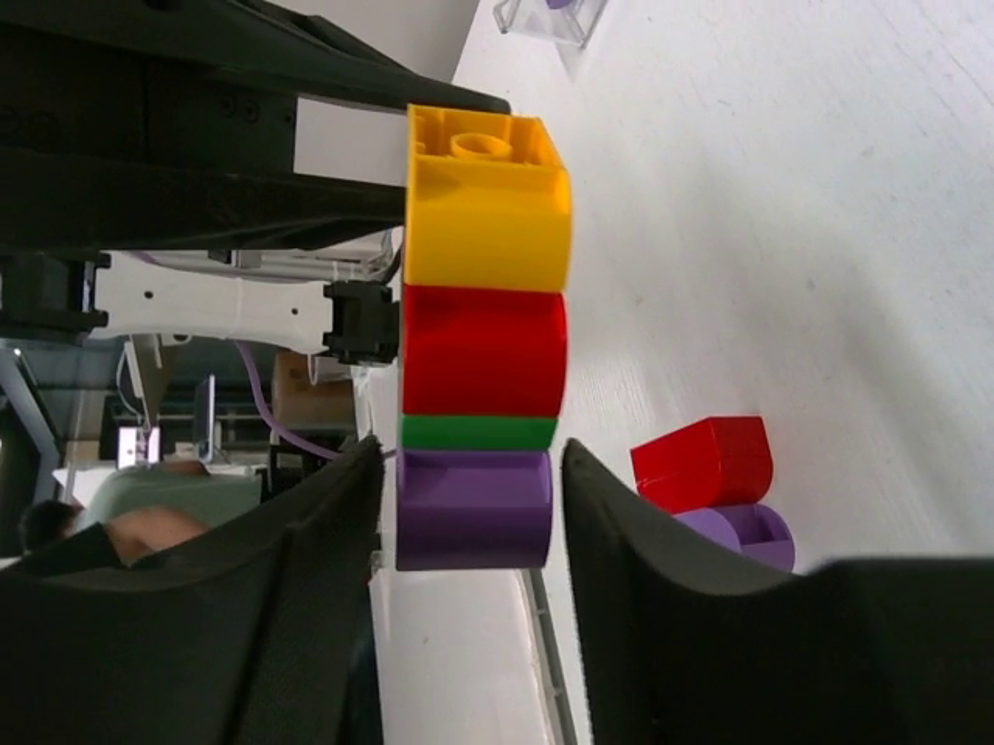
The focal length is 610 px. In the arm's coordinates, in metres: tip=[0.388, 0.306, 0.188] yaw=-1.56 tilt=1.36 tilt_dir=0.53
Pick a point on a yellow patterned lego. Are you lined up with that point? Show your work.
Yellow patterned lego: pixel (488, 179)
Spot straight below the gripper: (913, 455)
Error right in the image ≈ 0.038 m (measured in the arm's xy plane; from this camera angle, the point appears left of the landing spot)
Error up in the image ≈ 0.051 m
Image right, in the arm's axes = (cos(yaw), sin(yaw)) = (cos(-1.56), sin(-1.56)) = (0.011, -1.000)
Image up, in the arm's axes = (-sin(yaw), cos(yaw)) = (1.000, 0.011)
Move = error right * image right + error up * image up = 0.038 * (0.011, -1.000) + 0.051 * (1.000, 0.011) = (0.051, -0.037) m
New position = tip + move = (0.388, 0.306) + (0.051, -0.037) = (0.439, 0.269) m
Distance to move = sqrt(0.051^2 + (-0.037)^2) = 0.063 m
Lined up (within 0.02 m)? 0.063 >= 0.02, so no
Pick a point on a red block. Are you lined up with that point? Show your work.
Red block: pixel (485, 349)
Spot straight below the gripper: (913, 455)
Error right in the image ≈ 0.035 m (measured in the arm's xy plane; from this camera angle, the point appears left of the landing spot)
Error up in the image ≈ 0.018 m
Image right, in the arm's axes = (cos(yaw), sin(yaw)) = (cos(-1.56), sin(-1.56)) = (0.011, -1.000)
Image up, in the arm's axes = (-sin(yaw), cos(yaw)) = (1.000, 0.011)
Move = error right * image right + error up * image up = 0.035 * (0.011, -1.000) + 0.018 * (1.000, 0.011) = (0.018, -0.035) m
New position = tip + move = (0.388, 0.306) + (0.018, -0.035) = (0.406, 0.271) m
Distance to move = sqrt(0.018^2 + (-0.035)^2) = 0.039 m
Lined up (within 0.02 m)? 0.039 >= 0.02, so no
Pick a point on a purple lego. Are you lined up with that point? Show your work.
Purple lego: pixel (474, 511)
Spot straight below the gripper: (913, 455)
Error right in the image ≈ 0.026 m (measured in the arm's xy plane; from this camera angle, the point appears left of the landing spot)
Error up in the image ≈ -0.013 m
Image right, in the arm's axes = (cos(yaw), sin(yaw)) = (cos(-1.56), sin(-1.56)) = (0.011, -1.000)
Image up, in the arm's axes = (-sin(yaw), cos(yaw)) = (1.000, 0.011)
Move = error right * image right + error up * image up = 0.026 * (0.011, -1.000) + (-0.013) * (1.000, 0.011) = (-0.013, -0.026) m
New position = tip + move = (0.388, 0.306) + (-0.013, -0.026) = (0.375, 0.280) m
Distance to move = sqrt((-0.013)^2 + (-0.026)^2) = 0.029 m
Lined up (within 0.02 m)? 0.029 >= 0.02, so no
